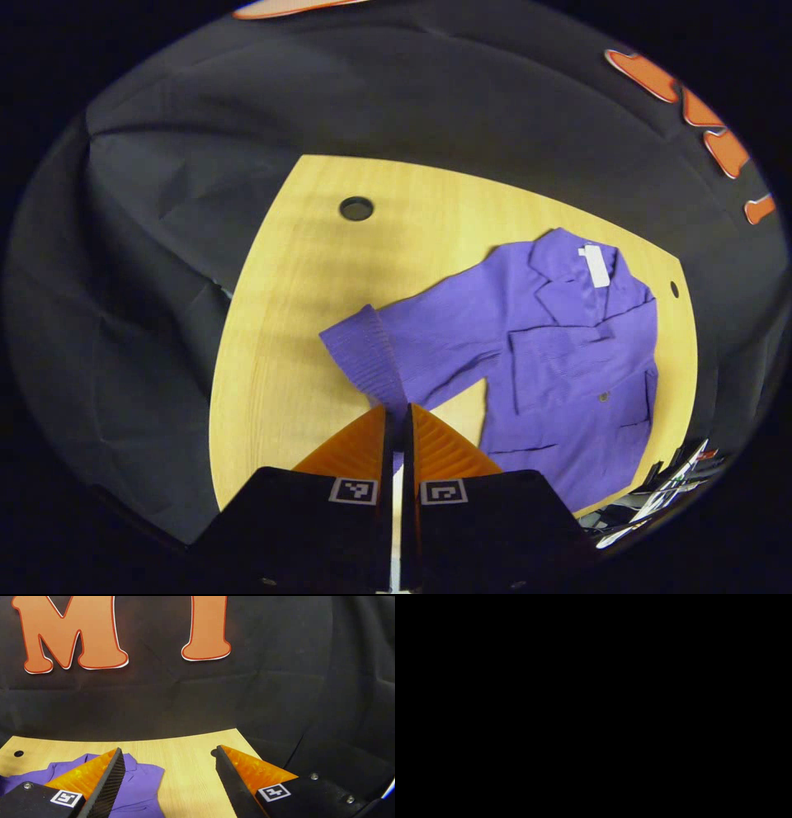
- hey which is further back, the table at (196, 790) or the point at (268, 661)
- The point at (268, 661).
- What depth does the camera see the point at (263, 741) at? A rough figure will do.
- Approximately 86 centimeters.
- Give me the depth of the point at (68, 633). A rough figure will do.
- Approximately 36 centimeters.
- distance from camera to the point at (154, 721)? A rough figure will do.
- Approximately 66 centimeters.
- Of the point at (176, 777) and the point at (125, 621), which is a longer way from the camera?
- The point at (176, 777).
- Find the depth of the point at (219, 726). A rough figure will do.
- Approximately 77 centimeters.
